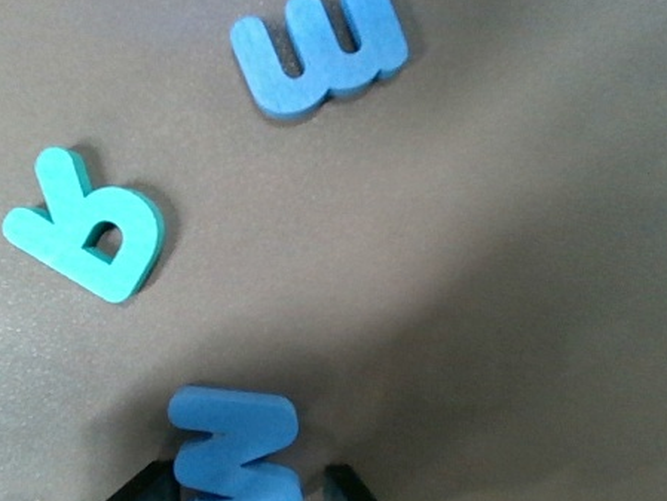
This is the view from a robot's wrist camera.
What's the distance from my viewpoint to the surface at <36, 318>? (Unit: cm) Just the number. 13.7
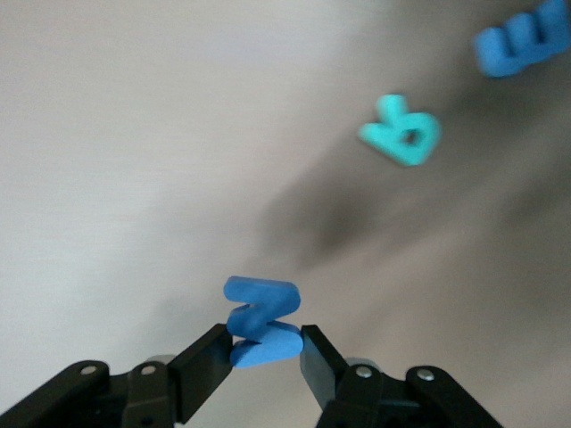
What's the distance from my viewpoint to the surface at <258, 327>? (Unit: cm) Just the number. 14.3
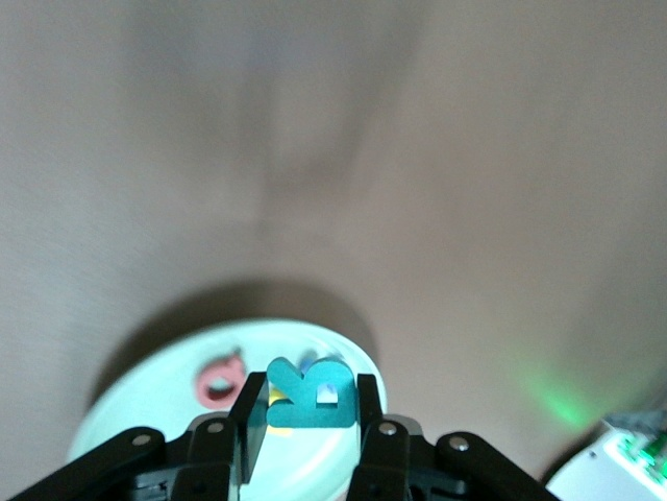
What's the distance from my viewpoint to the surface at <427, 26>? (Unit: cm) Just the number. 21.8
